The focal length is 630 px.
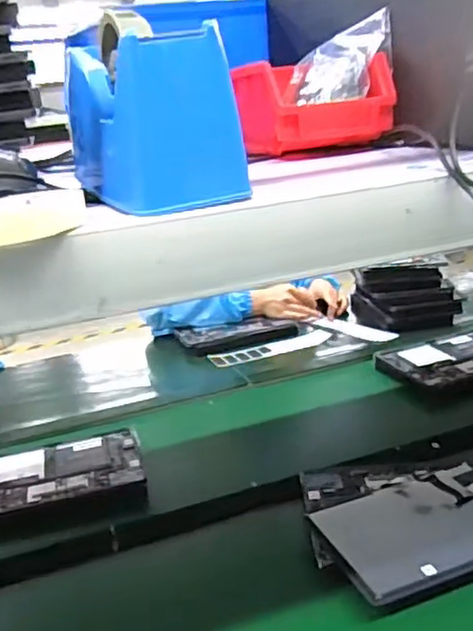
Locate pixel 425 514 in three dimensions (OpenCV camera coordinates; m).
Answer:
(0.234, 0.248, 0.773)

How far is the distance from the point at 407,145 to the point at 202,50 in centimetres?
27.9

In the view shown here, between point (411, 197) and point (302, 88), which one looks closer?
point (411, 197)

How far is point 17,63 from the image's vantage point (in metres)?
0.664

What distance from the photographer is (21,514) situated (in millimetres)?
820

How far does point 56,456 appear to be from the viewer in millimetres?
940

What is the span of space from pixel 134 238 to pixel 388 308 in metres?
1.096

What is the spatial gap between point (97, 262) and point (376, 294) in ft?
3.660

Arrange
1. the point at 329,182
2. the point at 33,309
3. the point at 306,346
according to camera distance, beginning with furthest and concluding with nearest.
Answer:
1. the point at 306,346
2. the point at 329,182
3. the point at 33,309

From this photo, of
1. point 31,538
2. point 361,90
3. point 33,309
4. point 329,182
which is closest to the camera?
point 33,309

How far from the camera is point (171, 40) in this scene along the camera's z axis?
1.107 ft

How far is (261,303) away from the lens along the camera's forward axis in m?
1.439

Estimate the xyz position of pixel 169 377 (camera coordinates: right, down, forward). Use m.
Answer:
(-0.155, 0.144, 1.425)

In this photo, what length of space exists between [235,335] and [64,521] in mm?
659

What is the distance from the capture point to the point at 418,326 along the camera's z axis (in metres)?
1.423

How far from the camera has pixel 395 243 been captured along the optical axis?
15.87 inches

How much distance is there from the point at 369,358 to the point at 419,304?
23.8 centimetres

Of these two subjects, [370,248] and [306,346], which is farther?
[306,346]

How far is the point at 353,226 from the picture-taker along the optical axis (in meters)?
0.389

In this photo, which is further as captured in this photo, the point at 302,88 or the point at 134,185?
the point at 302,88

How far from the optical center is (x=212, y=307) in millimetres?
1423

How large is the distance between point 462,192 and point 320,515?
480 mm

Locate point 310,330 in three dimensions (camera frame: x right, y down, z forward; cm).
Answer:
(16.6, 3.5, 143.1)
